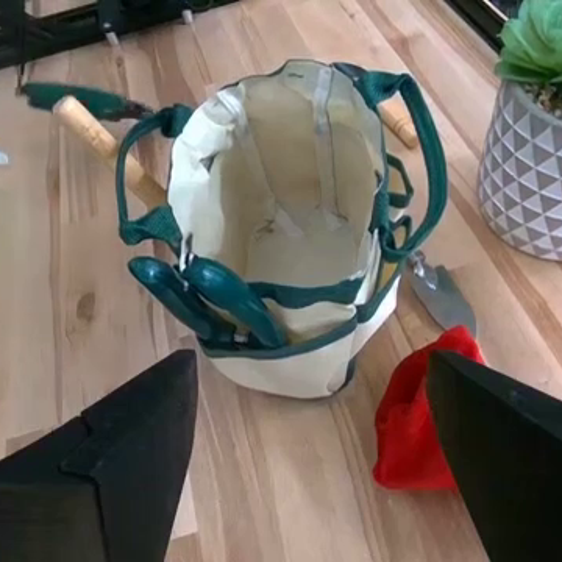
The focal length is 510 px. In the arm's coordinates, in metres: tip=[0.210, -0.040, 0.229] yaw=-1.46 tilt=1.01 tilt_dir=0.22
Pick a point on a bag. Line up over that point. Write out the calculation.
Bag: at (286, 228)
Going straight down, the gripper lands at: (363, 549)
Offset right in the picture ≈ -0.042 m
Offset up in the picture ≈ 0.257 m
Picture right, in the arm's axes = (cos(yaw), sin(yaw)) = (cos(-1.46), sin(-1.46)) = (0.111, -0.994)
Picture up, in the arm's axes = (-sin(yaw), cos(yaw)) = (0.994, 0.111)
Move = offset right × picture right + offset up × picture up = -0.042 × (0.111, -0.994) + 0.257 × (0.994, 0.111) = (0.251, 0.070) m
Goal = tip + move = (0.210, -0.040) + (0.251, 0.070) = (0.461, 0.030) m
Length of the move = √(0.251² + 0.070²) = 0.261 m
Lined up to begin with (within 0.02 m)? 0.261 ≥ 0.02, so no
